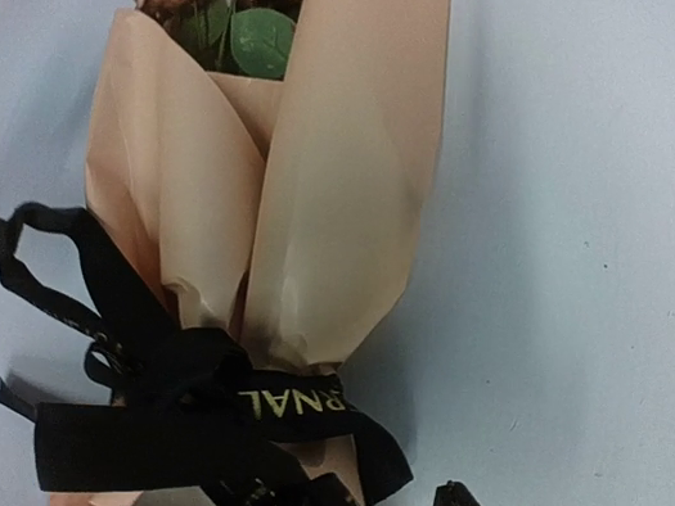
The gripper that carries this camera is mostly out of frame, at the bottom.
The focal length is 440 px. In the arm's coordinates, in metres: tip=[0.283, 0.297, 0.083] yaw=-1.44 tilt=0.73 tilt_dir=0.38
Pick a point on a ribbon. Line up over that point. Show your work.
Ribbon: at (277, 403)
Where the gripper would land: (421, 450)
Gap right in the image ~ -0.034 m
Gap up in the image ~ 0.023 m
Image right, in the arm's axes = (cos(yaw), sin(yaw)) = (cos(-1.44), sin(-1.44)) = (0.130, -0.991)
Image up, in the arm's axes = (-sin(yaw), cos(yaw)) = (0.991, 0.130)
Move = gap right * image right + gap up * image up = -0.034 * (0.130, -0.991) + 0.023 * (0.991, 0.130) = (0.018, 0.037) m
New position = tip + move = (0.283, 0.297) + (0.018, 0.037) = (0.301, 0.334) m
Length of the move = sqrt(0.018**2 + 0.037**2) = 0.041 m
Lined up to begin with (within 0.02 m)? 0.041 >= 0.02, so no
